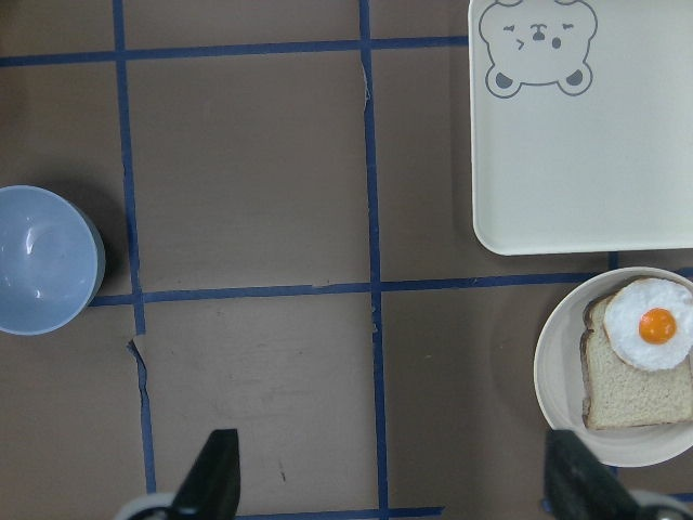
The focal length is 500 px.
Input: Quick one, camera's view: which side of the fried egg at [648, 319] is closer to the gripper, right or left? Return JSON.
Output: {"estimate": "left"}
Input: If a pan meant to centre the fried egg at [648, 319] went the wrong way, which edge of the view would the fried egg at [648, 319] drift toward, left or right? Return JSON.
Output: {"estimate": "right"}
